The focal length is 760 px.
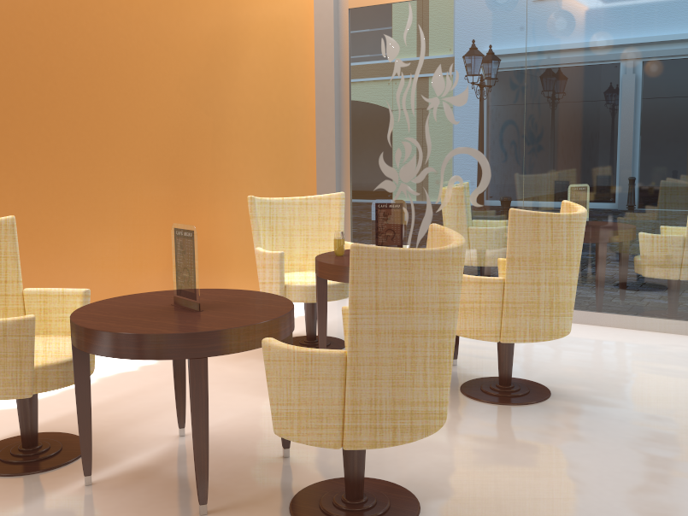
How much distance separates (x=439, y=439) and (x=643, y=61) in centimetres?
327

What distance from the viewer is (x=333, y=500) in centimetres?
277

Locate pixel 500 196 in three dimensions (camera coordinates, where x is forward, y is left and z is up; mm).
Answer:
(5900, -1215, 482)

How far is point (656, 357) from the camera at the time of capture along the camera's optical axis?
475 centimetres

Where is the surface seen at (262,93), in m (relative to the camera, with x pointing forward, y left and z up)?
(5.96, 0.64, 1.30)

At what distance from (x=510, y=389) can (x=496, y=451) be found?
79cm

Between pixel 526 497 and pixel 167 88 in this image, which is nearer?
pixel 526 497

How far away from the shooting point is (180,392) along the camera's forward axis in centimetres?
345

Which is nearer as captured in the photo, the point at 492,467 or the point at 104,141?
the point at 492,467

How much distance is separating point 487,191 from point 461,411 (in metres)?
2.56

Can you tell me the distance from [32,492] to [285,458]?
1008 mm

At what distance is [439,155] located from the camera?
241 inches

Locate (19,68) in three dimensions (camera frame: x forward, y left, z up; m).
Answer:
(4.13, 1.78, 1.04)

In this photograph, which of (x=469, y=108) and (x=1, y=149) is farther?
(x=469, y=108)

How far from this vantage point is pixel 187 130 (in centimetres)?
527

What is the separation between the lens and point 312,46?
6.49m

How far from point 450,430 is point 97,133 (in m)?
2.76

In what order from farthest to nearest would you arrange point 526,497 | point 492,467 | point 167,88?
1. point 167,88
2. point 492,467
3. point 526,497

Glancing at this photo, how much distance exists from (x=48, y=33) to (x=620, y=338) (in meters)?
4.13

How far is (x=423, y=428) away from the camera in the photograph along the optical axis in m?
2.49

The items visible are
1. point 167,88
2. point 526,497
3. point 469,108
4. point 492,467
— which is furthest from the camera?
point 469,108

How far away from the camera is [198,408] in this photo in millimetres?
2654

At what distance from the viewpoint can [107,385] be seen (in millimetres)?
4269
